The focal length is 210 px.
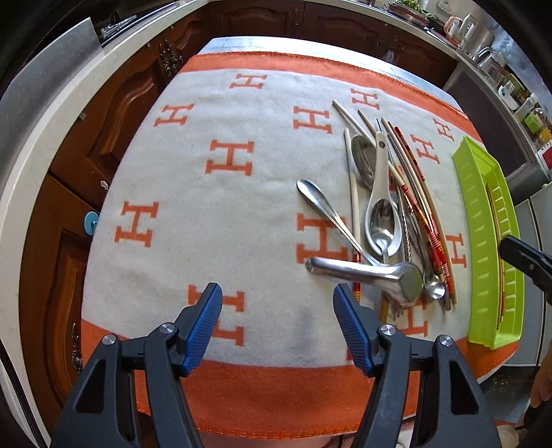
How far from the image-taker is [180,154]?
0.653 ft

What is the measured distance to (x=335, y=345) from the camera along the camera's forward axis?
151 millimetres

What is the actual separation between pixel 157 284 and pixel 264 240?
100mm

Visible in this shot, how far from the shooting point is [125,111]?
27.0 centimetres

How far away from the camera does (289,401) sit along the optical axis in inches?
5.24

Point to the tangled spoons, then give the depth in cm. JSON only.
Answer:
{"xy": [381, 221], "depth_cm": 17.8}

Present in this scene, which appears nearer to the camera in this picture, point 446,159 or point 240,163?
point 240,163

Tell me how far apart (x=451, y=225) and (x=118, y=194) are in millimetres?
390

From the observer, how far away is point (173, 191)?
0.185 metres

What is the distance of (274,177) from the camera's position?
0.642 feet

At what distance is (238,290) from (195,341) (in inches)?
3.44

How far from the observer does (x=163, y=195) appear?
0.183 m

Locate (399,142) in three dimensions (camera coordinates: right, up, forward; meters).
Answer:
(0.166, 0.122, 0.228)

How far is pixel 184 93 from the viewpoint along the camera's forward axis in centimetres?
23.6

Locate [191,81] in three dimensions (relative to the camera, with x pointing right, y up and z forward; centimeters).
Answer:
(-12.9, 23.7, 24.7)

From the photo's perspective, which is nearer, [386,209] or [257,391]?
[257,391]

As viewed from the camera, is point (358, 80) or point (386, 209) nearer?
point (386, 209)

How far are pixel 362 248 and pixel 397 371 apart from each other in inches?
5.20
